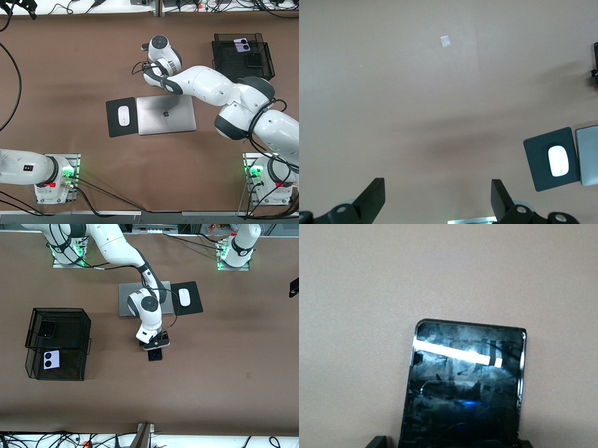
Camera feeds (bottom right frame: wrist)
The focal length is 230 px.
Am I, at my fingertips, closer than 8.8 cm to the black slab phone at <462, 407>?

Yes.

